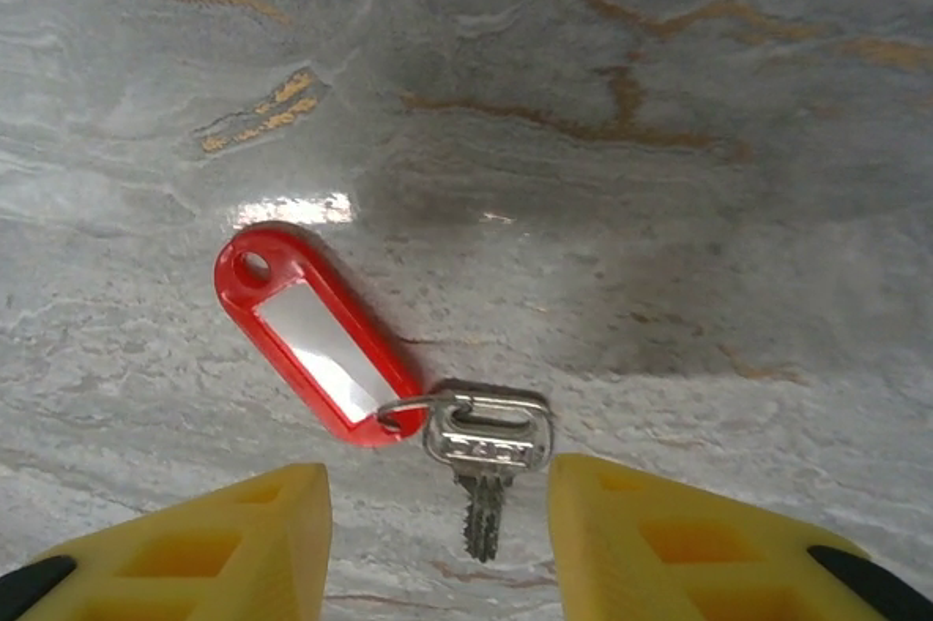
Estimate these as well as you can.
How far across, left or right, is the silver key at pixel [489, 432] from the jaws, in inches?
right 0.4
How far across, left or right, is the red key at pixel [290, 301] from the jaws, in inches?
left 1.0
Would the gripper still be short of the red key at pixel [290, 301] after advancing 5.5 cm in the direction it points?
No
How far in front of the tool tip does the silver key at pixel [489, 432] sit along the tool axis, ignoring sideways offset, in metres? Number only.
0.022
